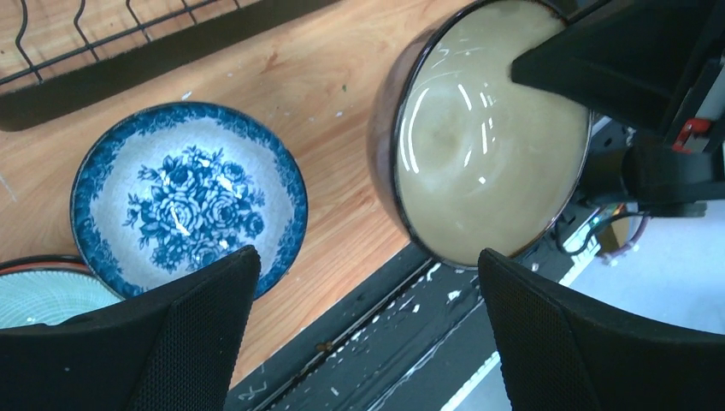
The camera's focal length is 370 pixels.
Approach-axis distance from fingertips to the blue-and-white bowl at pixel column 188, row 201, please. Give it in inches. 3 in
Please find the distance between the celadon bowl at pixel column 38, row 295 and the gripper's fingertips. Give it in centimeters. 18 cm
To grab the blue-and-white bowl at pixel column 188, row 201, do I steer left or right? left
